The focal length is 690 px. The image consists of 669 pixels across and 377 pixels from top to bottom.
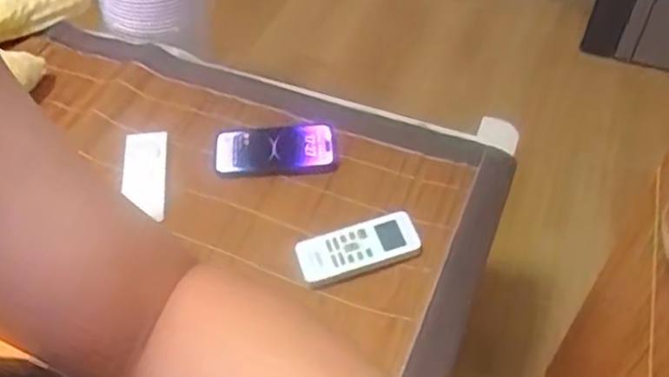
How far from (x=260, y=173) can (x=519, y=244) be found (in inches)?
36.54

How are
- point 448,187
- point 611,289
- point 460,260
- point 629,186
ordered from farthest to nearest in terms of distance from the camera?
point 629,186, point 460,260, point 448,187, point 611,289

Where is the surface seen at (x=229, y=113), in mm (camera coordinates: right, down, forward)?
(-138, -99, 912)

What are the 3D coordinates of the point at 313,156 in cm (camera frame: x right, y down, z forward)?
(-2.6, -3.8, 83.4)

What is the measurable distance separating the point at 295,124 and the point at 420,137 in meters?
0.158

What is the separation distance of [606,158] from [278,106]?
0.874 m

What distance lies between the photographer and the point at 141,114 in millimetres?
913

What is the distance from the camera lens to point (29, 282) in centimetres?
29.0

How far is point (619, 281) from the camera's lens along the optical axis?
63.2cm

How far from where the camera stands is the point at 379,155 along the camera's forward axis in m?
0.830

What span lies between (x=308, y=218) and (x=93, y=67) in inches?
15.02

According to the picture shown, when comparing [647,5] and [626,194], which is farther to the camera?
[626,194]

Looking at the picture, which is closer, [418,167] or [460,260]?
[418,167]

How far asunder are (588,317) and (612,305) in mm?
30

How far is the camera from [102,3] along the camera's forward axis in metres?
1.074

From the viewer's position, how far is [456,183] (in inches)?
31.20

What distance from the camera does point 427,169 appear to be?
0.814 meters

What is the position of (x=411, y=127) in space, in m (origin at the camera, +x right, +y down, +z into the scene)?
(0.099, -0.079, 0.885)

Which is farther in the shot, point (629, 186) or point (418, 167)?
point (629, 186)

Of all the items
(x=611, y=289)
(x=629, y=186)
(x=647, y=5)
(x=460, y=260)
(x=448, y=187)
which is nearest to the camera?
(x=611, y=289)

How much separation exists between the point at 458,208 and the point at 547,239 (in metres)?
0.867

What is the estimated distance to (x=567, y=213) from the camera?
59.45 inches

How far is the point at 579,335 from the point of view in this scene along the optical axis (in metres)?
0.673
